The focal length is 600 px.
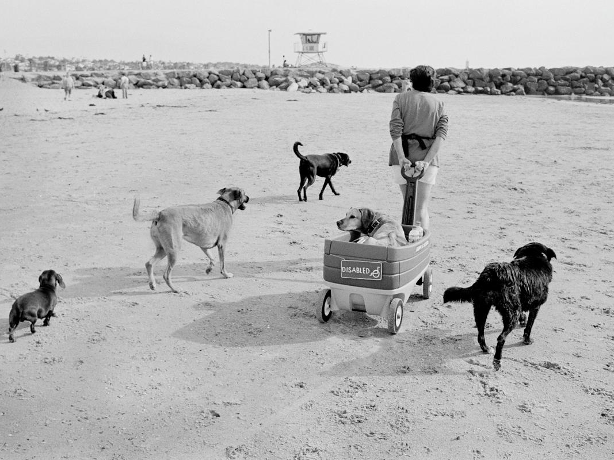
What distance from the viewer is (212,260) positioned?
6.73 meters

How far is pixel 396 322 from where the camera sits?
5096mm

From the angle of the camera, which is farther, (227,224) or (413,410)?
(227,224)

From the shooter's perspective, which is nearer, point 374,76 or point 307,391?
point 307,391

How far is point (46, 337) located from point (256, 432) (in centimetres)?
222

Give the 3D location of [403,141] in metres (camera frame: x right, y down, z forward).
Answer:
(0.97, -0.88, 6.02)

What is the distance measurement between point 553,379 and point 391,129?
2.73m

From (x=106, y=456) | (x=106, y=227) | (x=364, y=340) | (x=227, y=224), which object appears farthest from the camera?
(x=106, y=227)

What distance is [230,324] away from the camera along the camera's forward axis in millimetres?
5350

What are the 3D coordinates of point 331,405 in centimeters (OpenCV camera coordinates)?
(17, 118, 406)

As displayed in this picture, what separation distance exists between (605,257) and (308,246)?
11.9 ft

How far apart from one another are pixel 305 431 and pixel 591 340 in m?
2.80

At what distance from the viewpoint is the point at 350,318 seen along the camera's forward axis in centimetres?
557

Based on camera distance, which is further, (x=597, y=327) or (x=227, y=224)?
(x=227, y=224)

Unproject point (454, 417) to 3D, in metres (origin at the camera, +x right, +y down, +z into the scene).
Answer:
(0.97, 1.23, 3.95)

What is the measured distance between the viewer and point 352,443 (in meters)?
3.65

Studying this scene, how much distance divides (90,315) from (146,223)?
3030mm

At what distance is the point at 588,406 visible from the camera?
4.09 meters

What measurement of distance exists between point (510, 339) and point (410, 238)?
123 cm

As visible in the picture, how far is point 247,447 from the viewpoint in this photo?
3.61m

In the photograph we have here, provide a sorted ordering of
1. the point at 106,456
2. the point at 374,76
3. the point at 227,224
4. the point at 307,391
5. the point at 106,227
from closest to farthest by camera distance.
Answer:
1. the point at 106,456
2. the point at 307,391
3. the point at 227,224
4. the point at 106,227
5. the point at 374,76

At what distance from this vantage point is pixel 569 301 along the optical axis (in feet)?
19.6

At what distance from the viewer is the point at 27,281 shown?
6160 mm
